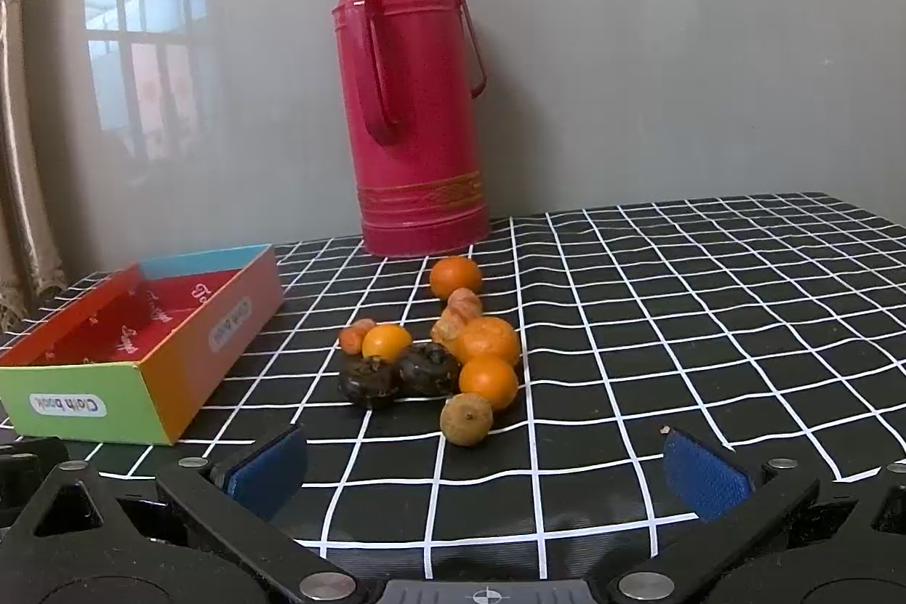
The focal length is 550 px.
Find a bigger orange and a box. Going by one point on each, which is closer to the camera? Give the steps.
Bigger orange: pixel (486, 336), depth: about 31.0 cm
Box: pixel (150, 309), depth: about 47.7 cm
Comparison: 31.0 < 47.7
Closer to the camera: bigger orange
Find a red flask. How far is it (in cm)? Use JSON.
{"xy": [401, 17], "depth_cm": 47.9}
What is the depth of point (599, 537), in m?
0.197
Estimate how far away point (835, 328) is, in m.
0.318
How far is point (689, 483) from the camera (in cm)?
11.2
